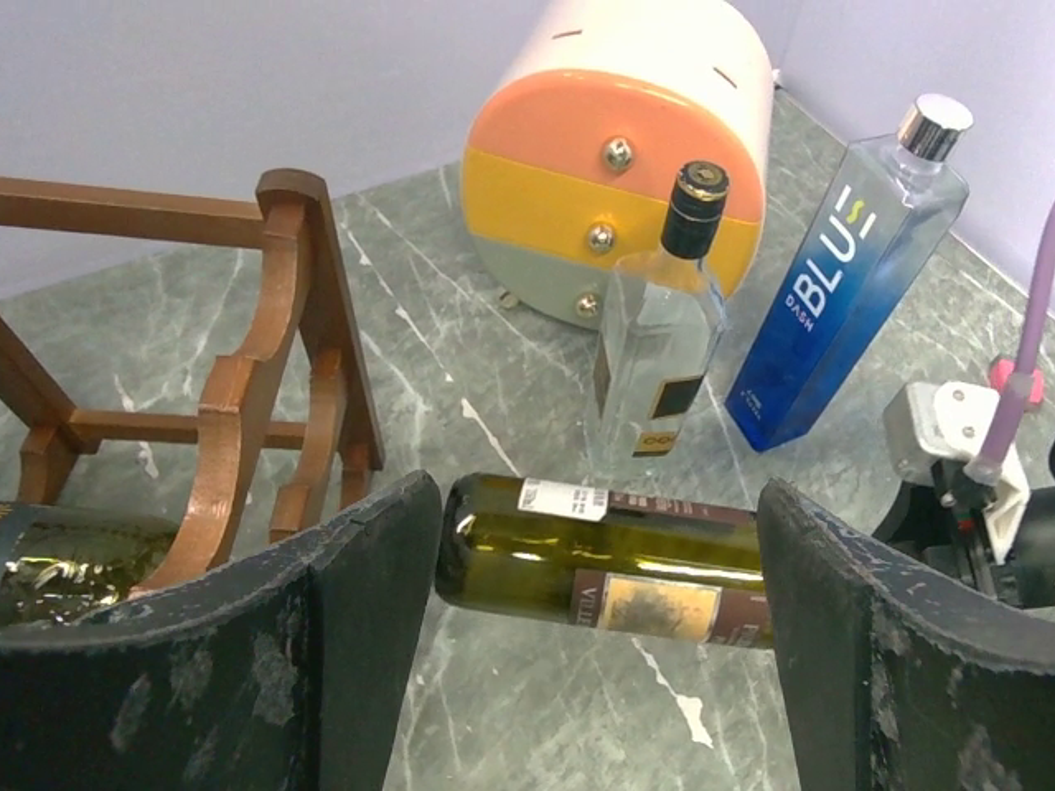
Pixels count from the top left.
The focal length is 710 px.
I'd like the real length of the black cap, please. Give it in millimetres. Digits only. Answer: 52
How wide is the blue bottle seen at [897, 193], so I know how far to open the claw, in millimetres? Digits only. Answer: 74
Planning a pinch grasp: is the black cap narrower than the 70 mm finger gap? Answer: Yep.
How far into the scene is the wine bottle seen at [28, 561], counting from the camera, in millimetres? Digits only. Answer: 296
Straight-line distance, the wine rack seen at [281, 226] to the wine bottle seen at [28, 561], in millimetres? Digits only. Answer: 177
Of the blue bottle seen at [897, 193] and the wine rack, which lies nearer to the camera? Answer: wine rack
